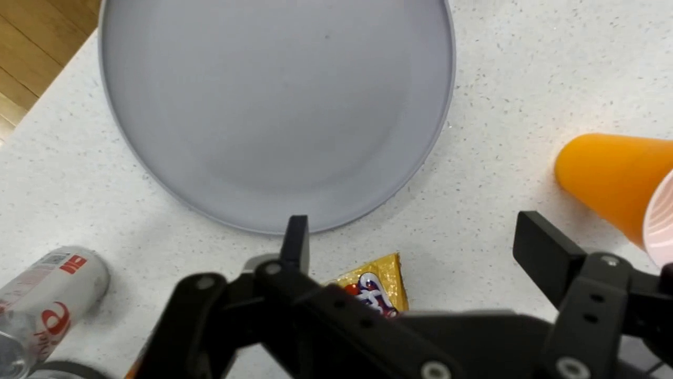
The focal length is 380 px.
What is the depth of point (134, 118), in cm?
29.9
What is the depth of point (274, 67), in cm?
30.2
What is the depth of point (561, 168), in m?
0.34
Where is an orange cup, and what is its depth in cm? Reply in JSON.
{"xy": [610, 173], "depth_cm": 27.6}
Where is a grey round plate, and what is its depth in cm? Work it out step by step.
Location: (284, 105)
Opposite edges: (113, 117), (446, 117)
Size in pixels = 446 − 113 = 333 px
True size ≈ 26.0 cm
Distance = focal length × true size / size in pixels = 380 × 26.0 / 333 = 29.7 cm
